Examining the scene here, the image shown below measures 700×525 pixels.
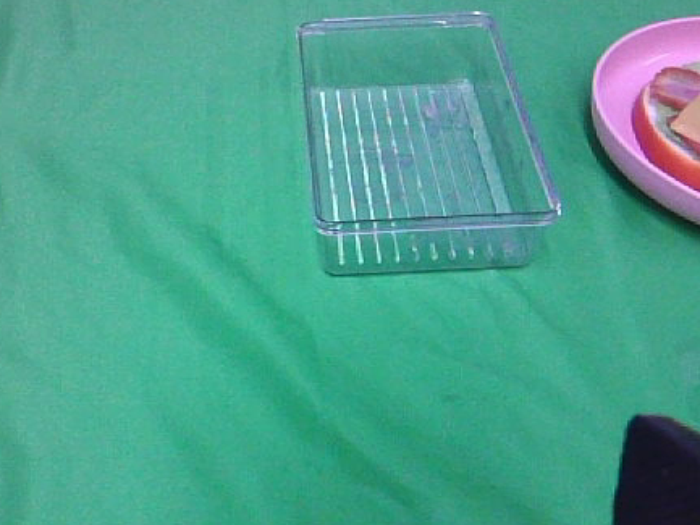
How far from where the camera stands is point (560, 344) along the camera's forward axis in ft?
1.439

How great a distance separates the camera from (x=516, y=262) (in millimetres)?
474

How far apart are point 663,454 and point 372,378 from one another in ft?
1.020

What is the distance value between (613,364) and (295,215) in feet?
0.654

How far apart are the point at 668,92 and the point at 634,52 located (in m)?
0.053

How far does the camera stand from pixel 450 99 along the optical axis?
568 mm

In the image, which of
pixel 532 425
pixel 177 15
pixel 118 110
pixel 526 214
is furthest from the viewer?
pixel 177 15

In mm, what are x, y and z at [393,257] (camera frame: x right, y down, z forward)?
(25, -3, 462)

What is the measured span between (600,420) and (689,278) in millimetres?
116

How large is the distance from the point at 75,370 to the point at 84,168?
0.156m

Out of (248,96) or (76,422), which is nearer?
(76,422)

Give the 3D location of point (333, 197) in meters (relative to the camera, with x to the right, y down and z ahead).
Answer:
(-0.010, -0.041, 0.500)

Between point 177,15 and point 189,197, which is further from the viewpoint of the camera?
point 177,15

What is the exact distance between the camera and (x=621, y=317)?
0.453 meters

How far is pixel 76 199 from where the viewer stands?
1.613 ft

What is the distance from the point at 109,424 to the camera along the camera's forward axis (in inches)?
15.49

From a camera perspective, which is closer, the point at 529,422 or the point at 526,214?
the point at 529,422

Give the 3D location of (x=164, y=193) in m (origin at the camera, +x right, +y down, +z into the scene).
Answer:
(-0.118, -0.044, 0.499)

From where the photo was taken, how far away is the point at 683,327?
451mm

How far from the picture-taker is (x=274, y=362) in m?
0.421

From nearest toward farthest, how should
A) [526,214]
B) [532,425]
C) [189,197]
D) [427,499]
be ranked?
[427,499] < [532,425] < [526,214] < [189,197]

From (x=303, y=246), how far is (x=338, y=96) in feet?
0.466

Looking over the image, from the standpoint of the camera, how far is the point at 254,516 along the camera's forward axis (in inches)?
14.47
